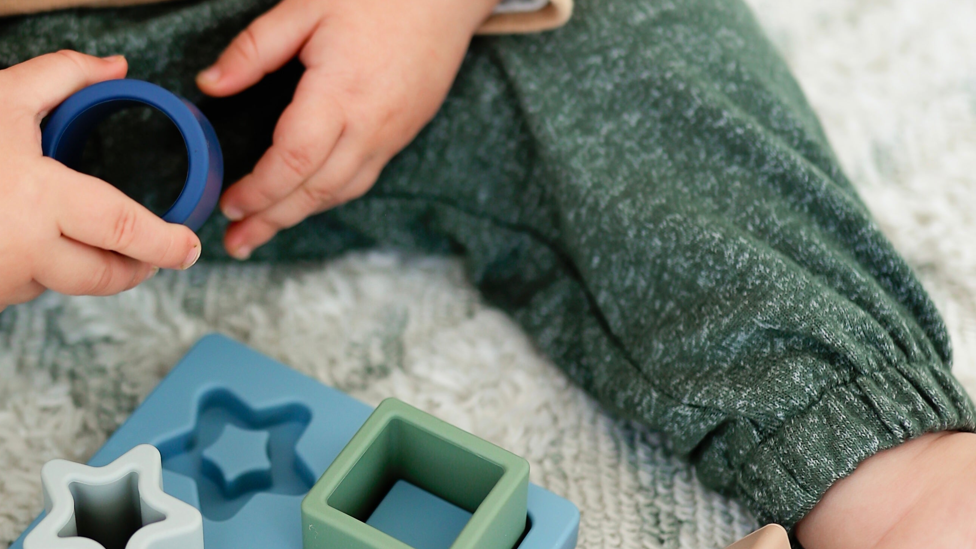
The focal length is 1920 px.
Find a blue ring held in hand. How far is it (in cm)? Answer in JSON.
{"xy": [163, 101], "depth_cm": 53.6}
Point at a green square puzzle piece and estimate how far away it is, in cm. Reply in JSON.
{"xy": [429, 471], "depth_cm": 55.1}
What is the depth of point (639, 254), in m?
0.581
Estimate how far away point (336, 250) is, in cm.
66.0
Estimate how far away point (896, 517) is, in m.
0.531
